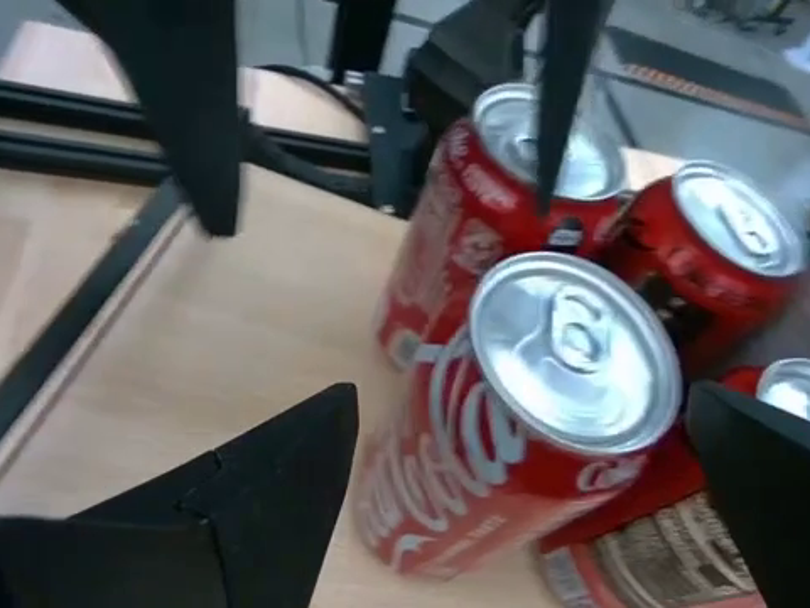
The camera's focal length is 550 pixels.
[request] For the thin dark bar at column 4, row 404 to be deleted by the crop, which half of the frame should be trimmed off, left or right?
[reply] Left.
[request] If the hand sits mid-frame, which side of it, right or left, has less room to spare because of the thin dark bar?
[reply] Left.
